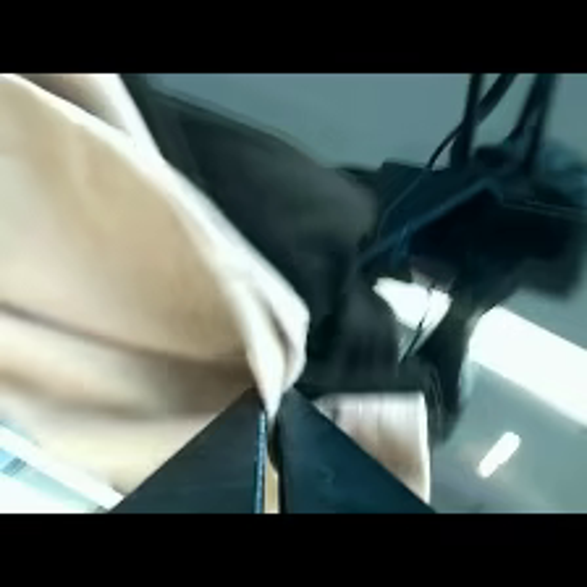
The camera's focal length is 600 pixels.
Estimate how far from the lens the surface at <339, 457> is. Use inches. 4.7 in.
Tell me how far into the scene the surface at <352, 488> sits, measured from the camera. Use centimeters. 10.6 cm.
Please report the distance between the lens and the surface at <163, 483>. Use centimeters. 10.8 cm.
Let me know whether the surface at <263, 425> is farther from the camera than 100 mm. Yes.
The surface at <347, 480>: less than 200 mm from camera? Yes.
